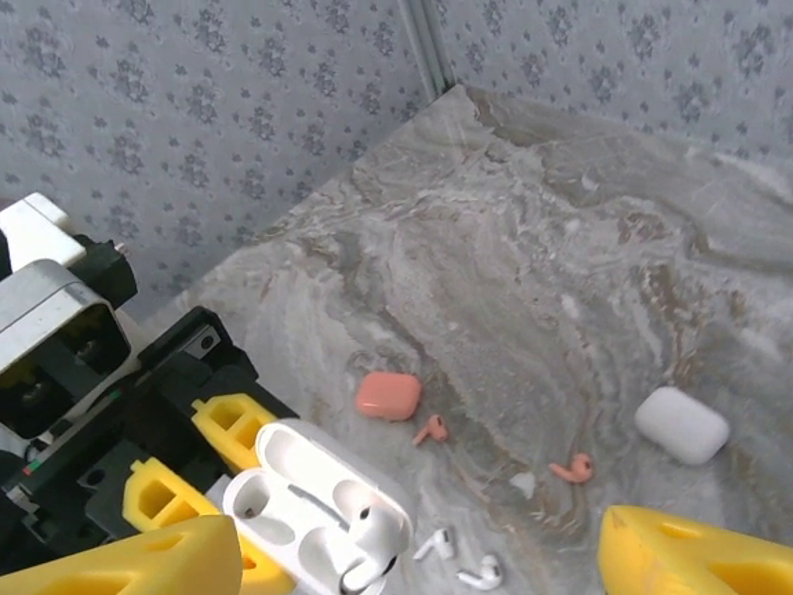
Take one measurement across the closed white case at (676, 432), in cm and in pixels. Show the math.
Physical span ≈ 4.4 cm
Edges: (665, 450), (698, 400)
Span in the image = √((698 − 665)² + (450 − 400)²) = 60 px
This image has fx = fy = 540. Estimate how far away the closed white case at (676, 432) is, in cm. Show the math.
Distance from the camera = focal length × physical span ÷ span in the image = 540 × 4.4 ÷ 60 = 39.6 cm
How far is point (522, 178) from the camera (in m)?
0.65
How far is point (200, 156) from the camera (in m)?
0.72
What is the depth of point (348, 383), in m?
0.54
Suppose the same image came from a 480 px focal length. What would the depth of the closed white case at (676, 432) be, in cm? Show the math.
Distance from the camera = focal length × physical span ÷ span in the image = 480 × 4.4 ÷ 60 = 35.2 cm
